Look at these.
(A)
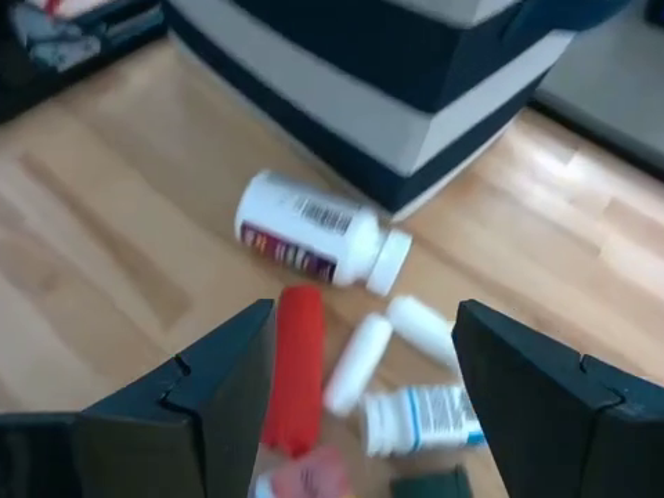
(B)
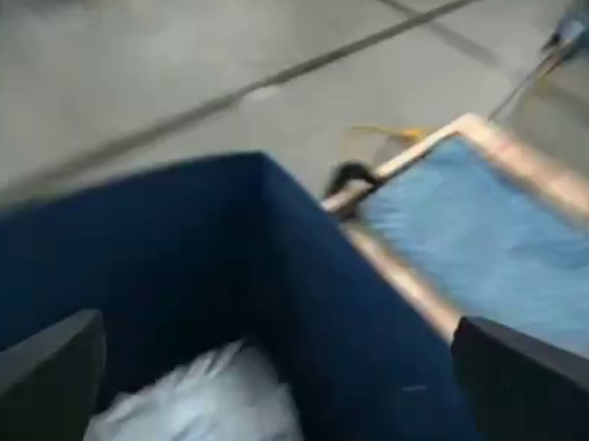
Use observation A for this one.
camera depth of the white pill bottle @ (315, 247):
339mm
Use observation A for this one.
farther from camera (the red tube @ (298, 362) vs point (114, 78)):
point (114, 78)
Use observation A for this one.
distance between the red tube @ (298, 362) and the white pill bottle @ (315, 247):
85mm
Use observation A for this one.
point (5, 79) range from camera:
425mm
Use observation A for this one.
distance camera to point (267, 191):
349mm
